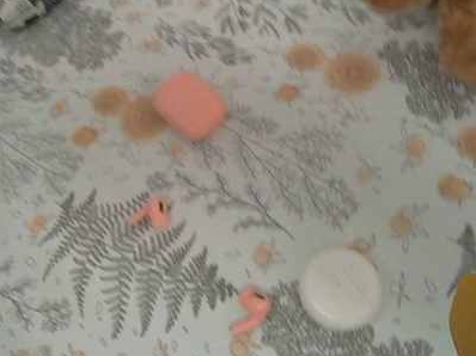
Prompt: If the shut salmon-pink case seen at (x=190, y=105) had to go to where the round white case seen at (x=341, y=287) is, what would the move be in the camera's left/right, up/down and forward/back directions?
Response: Right: 3.7 in, down: 4.5 in, back: 3.5 in.

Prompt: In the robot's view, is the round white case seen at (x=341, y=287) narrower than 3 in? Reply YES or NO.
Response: YES.

